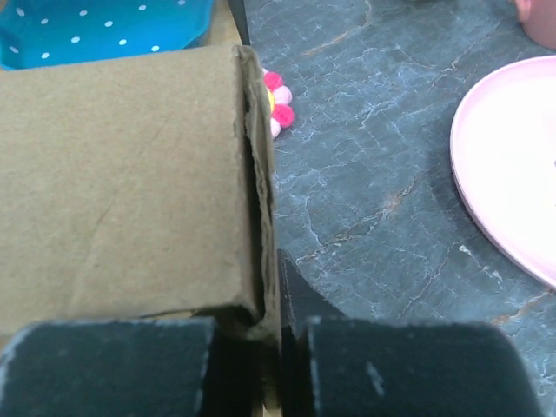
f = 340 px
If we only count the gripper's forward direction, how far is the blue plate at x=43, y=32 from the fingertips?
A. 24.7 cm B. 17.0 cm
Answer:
A. 24.7 cm
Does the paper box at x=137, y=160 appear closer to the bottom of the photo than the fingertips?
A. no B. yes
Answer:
A. no
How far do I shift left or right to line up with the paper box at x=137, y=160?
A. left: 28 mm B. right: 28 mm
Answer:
A. left: 28 mm
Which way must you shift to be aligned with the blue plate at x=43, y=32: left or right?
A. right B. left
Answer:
B. left
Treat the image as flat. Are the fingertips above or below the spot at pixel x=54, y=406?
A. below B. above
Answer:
B. above
